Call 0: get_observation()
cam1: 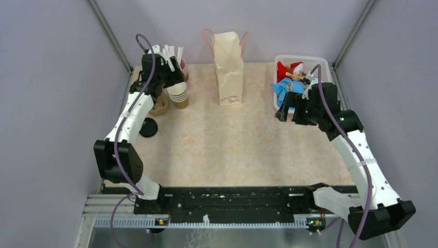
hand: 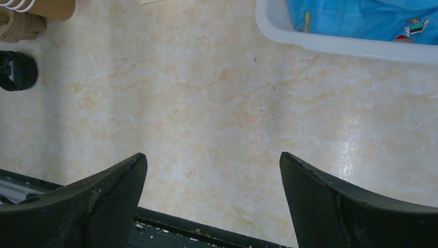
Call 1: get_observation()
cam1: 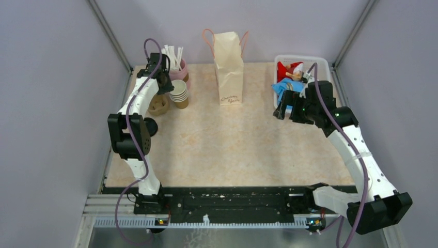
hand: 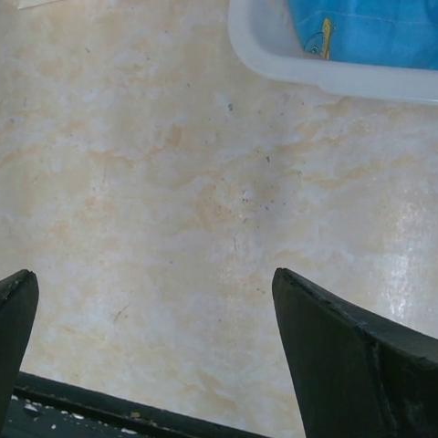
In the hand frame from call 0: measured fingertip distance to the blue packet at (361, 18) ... 10.1 inches.
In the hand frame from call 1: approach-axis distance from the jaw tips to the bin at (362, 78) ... 4.8 inches.
